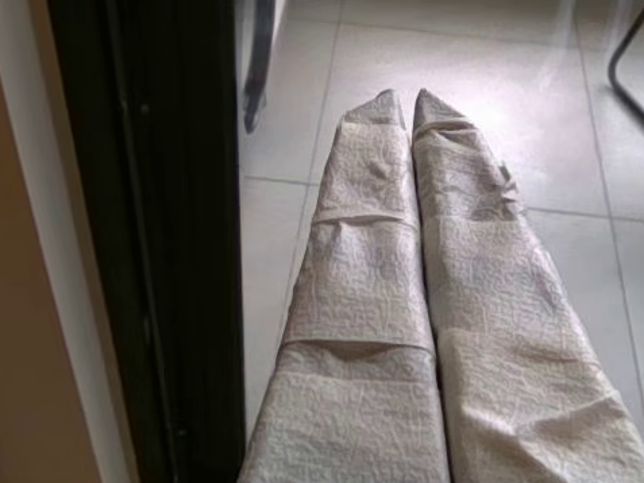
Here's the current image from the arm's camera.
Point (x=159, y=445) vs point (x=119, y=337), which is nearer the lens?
point (x=119, y=337)
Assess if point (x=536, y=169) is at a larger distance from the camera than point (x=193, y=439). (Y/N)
Y
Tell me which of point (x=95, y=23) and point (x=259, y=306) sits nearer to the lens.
point (x=95, y=23)
